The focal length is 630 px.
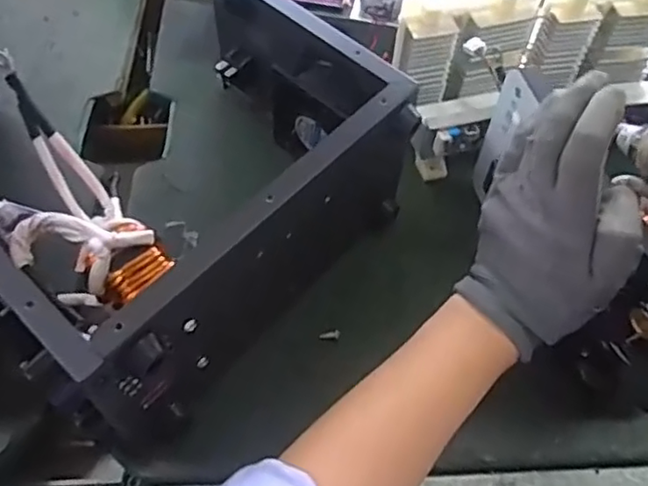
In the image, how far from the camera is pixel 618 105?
13.06 inches

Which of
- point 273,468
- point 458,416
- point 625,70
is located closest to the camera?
point 273,468

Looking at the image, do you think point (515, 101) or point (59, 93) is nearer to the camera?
point (515, 101)

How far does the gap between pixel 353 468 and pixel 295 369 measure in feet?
0.430

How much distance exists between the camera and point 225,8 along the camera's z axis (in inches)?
20.17

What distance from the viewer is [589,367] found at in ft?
1.420

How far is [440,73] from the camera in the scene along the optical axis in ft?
1.767

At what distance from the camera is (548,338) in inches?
14.61

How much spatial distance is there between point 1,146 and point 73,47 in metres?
0.138

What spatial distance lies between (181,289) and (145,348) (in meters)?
0.033

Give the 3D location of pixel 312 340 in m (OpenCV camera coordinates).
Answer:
(-0.008, 0.070, 0.474)

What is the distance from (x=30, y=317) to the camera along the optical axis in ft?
1.062

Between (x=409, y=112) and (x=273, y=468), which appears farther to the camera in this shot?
(x=409, y=112)

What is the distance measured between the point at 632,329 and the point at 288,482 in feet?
0.703

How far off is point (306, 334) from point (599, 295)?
0.687 feet

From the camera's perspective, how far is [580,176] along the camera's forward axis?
13.49 inches

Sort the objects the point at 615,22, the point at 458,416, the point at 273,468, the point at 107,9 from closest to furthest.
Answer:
the point at 273,468, the point at 458,416, the point at 615,22, the point at 107,9

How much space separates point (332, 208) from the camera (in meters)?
0.432

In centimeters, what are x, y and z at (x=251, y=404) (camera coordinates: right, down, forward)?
(-4.9, 11.0, 45.2)

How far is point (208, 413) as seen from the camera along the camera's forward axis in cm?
43.9

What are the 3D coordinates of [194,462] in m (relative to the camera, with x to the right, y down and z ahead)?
(-0.085, 0.143, 0.439)

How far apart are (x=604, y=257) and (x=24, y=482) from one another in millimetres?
407

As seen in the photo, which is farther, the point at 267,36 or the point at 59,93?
the point at 59,93
